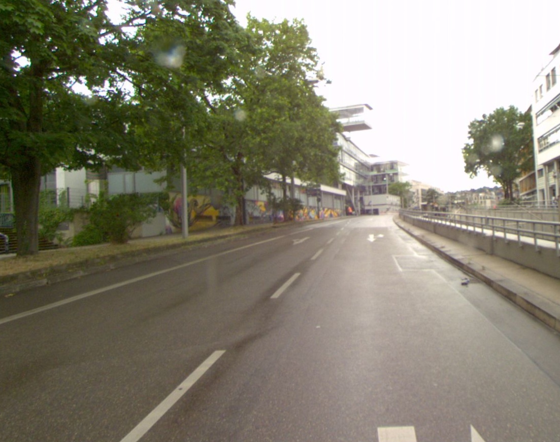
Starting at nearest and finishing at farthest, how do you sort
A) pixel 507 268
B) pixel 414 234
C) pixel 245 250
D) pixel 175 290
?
1. pixel 507 268
2. pixel 175 290
3. pixel 245 250
4. pixel 414 234

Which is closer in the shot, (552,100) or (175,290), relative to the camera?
(175,290)

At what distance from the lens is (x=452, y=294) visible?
7985mm

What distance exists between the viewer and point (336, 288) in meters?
9.47

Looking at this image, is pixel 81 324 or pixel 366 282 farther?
pixel 366 282

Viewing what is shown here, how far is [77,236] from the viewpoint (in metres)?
28.5

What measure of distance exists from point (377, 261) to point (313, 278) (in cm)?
326

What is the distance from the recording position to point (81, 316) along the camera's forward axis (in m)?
8.82

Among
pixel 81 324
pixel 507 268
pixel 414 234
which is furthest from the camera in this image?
pixel 414 234

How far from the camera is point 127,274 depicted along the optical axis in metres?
14.1

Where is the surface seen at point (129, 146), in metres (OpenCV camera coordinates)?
(-5.08, -2.65, 17.62)

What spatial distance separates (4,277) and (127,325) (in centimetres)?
626

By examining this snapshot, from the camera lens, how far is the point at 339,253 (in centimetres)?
1613

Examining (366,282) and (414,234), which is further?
(414,234)

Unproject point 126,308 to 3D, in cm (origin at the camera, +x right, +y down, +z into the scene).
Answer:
(-265, 160, 909)

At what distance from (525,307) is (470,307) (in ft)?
3.25

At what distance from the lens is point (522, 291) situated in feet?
23.2

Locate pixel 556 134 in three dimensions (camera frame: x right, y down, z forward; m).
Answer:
(32.19, -10.09, 48.50)

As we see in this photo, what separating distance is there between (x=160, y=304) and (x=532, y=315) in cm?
659

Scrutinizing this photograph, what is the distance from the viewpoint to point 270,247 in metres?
20.7

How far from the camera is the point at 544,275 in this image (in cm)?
764

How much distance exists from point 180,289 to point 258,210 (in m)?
38.3

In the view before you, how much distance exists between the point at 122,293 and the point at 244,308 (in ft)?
12.2
